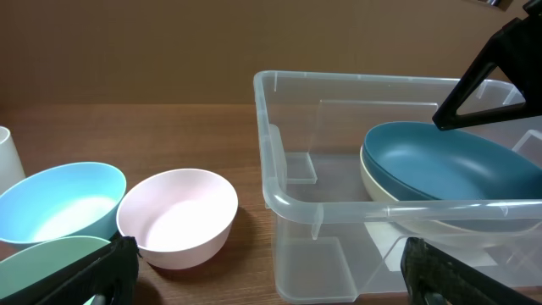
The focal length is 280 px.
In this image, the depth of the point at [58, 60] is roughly 52.3 cm.
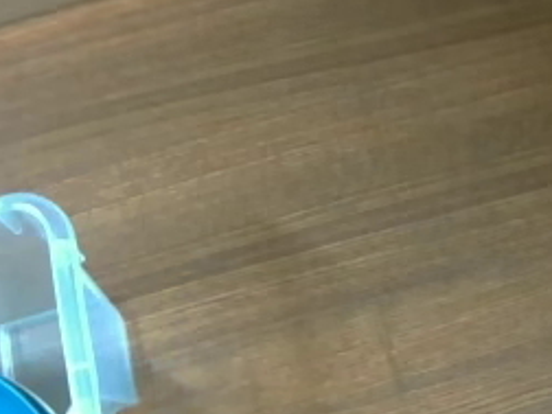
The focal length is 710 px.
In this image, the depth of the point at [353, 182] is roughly 46.4 cm.
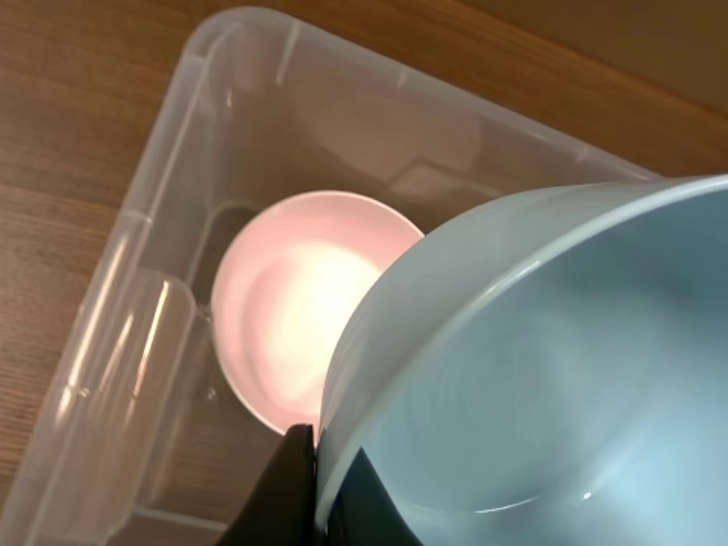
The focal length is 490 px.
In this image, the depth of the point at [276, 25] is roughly 16.9 cm.
